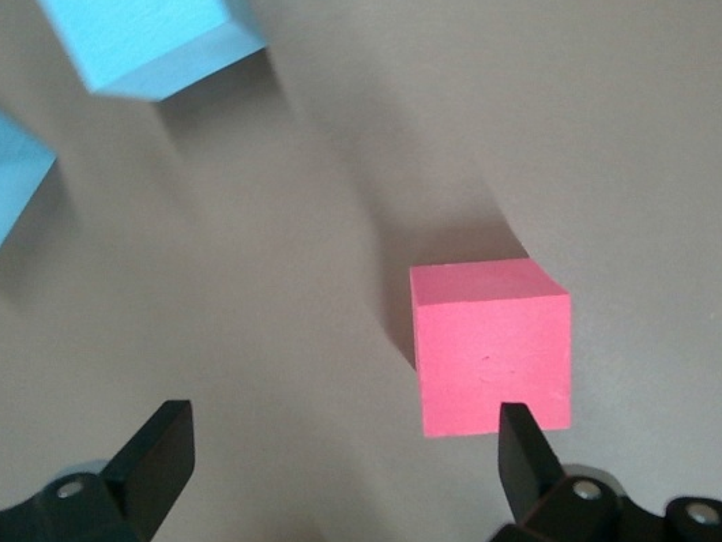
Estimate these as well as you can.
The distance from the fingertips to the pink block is 3.1 in.
